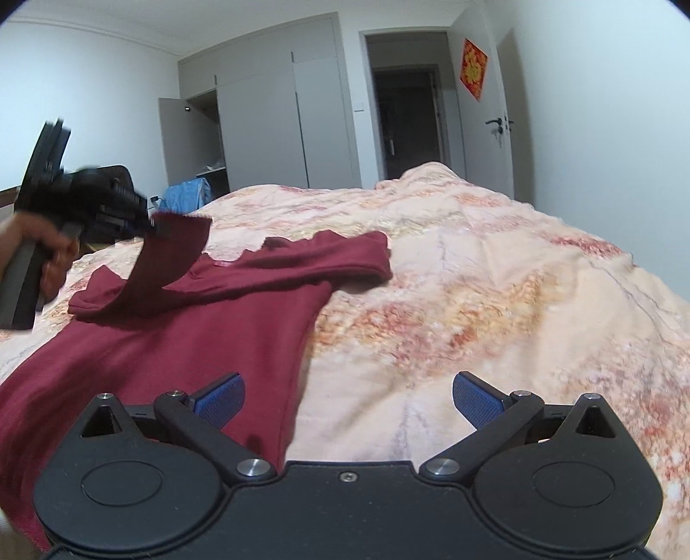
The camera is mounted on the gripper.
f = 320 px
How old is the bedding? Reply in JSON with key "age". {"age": "can't tell from the photo"}
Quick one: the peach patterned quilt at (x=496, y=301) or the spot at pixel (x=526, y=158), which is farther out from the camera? the spot at pixel (x=526, y=158)
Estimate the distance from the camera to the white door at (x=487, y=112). 2.00 metres
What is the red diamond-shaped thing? A decoration with gold markings.
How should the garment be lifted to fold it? Pinch the fabric edge gently.
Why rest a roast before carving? So it keeps its juices.
